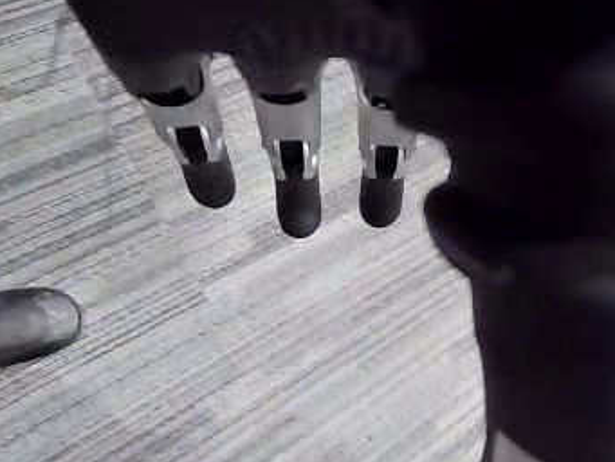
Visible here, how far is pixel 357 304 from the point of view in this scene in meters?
0.68

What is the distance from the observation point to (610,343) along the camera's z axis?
0.205 ft

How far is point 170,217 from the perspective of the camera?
619 millimetres

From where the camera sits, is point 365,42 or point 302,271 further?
point 302,271

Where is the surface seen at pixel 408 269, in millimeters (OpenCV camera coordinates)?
(133, 52, 706)

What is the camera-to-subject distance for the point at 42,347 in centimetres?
54.6

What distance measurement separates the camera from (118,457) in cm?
57.5

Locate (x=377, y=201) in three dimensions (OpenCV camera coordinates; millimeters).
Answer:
(26, -10, 197)

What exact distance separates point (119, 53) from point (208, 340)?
0.54 meters

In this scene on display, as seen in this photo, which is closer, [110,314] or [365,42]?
[365,42]

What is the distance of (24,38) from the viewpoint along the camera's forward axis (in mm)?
597

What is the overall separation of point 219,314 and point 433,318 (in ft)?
0.94

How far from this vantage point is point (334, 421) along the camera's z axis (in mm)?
659

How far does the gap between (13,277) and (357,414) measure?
41.1 cm

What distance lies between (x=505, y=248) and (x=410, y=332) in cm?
65.6

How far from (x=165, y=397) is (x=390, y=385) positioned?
0.28 m

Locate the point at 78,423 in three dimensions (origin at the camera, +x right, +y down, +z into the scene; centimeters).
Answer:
(-23.5, 19.9, 56.7)

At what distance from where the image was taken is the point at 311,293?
2.176ft

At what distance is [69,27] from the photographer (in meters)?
0.61

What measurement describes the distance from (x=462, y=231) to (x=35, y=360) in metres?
0.59

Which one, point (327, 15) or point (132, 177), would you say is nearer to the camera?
point (327, 15)
